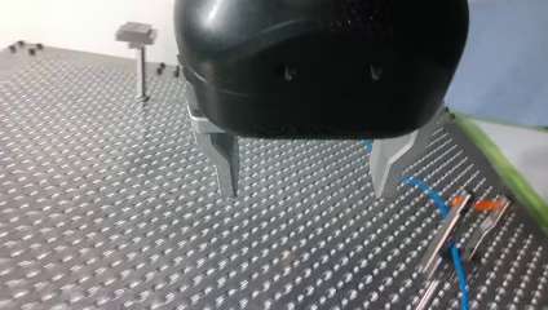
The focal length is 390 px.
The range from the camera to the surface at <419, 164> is 23.0 inches.
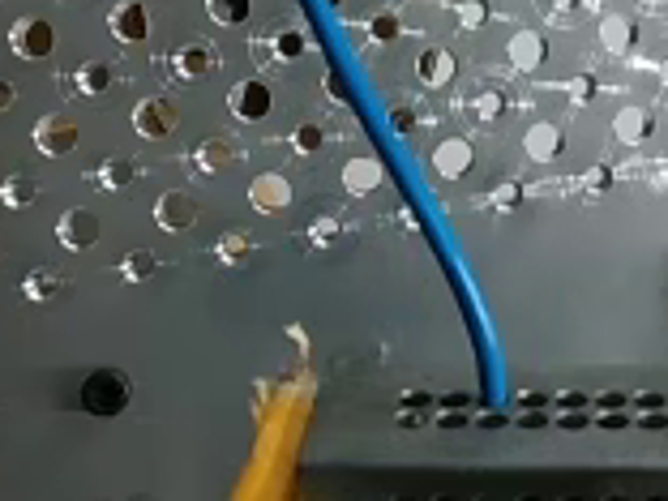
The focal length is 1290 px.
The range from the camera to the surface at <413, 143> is 10.8 inches.
